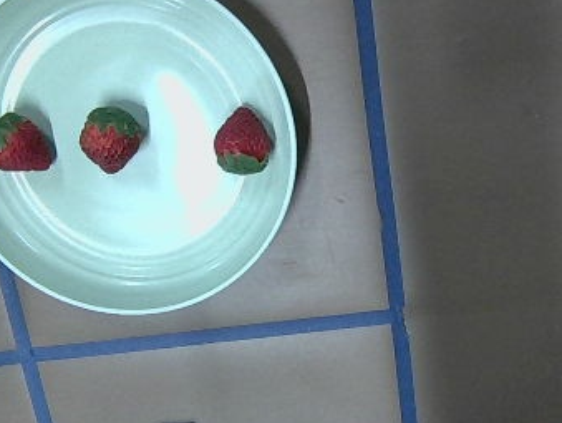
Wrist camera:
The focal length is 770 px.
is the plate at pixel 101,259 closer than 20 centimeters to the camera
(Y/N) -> N.
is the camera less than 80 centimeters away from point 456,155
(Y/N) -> Y.
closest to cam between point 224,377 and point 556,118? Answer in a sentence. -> Of the two, point 224,377 and point 556,118, the one nearest the camera is point 556,118.
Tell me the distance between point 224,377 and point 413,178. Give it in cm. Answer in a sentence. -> Measured in 3D, the distance from point 224,377 to point 413,178 is 17 centimeters.
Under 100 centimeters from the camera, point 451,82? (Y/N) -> Y.
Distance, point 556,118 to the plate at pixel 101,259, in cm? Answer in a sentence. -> From point 556,118 to the plate at pixel 101,259 it is 28 centimeters.
